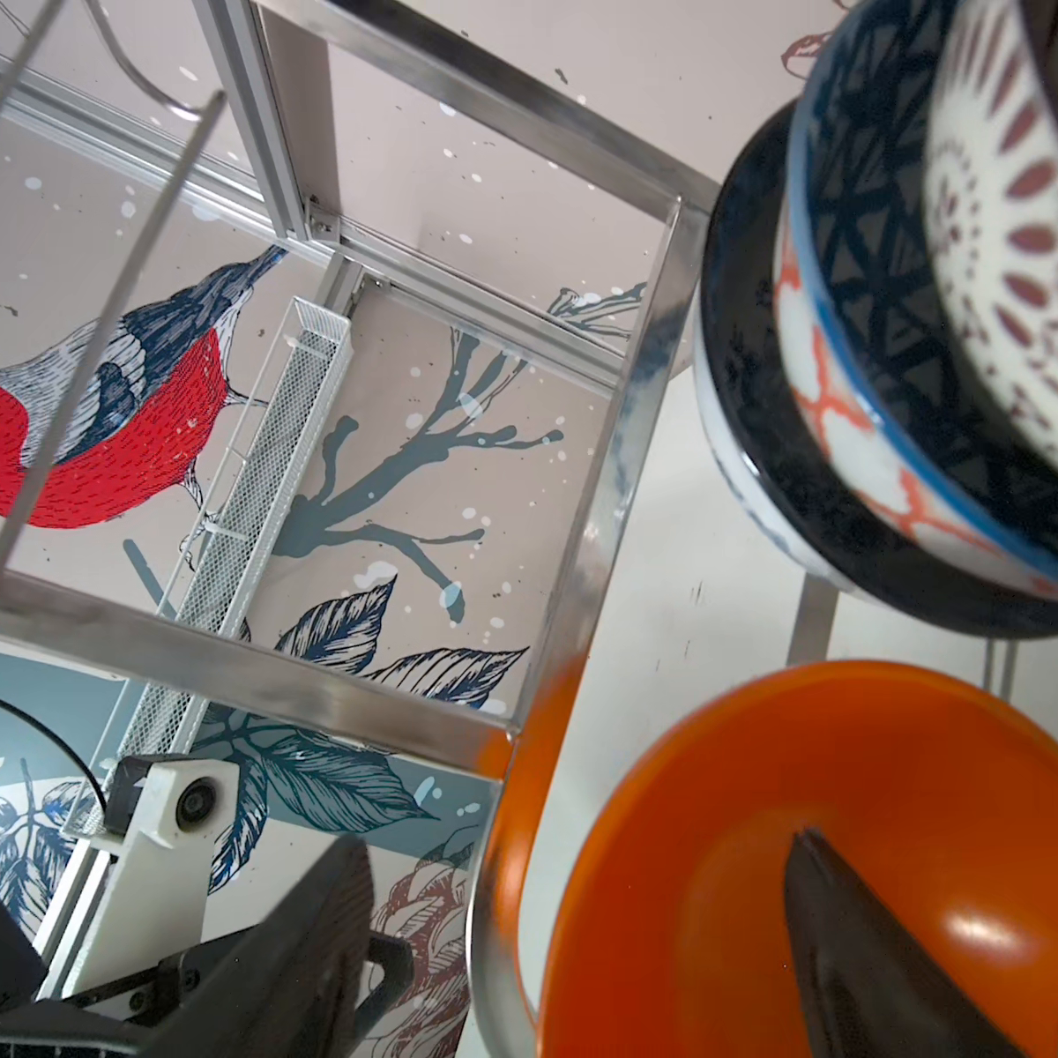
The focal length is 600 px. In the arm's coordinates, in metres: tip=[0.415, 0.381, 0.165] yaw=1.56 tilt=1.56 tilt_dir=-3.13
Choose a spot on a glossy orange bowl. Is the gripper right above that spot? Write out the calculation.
Glossy orange bowl: pixel (872, 751)
Where the gripper would land: (598, 869)
Offset right in the image ≈ 0.026 m
Offset up in the image ≈ 0.020 m
Image right, in the arm's axes = (cos(yaw), sin(yaw)) = (cos(1.56), sin(1.56)) = (0.011, 1.000)
Image up, in the arm's axes = (-sin(yaw), cos(yaw)) = (-1.000, 0.011)
Move = offset right * image right + offset up * image up = 0.026 * (0.011, 1.000) + 0.020 * (-1.000, 0.011) = (-0.020, 0.026) m
Goal = tip + move = (0.415, 0.381) + (-0.020, 0.026) = (0.395, 0.407) m
Distance to move = sqrt((-0.020)^2 + 0.026^2) = 0.033 m
Lined up (within 0.02 m)? 0.033 >= 0.02, so no
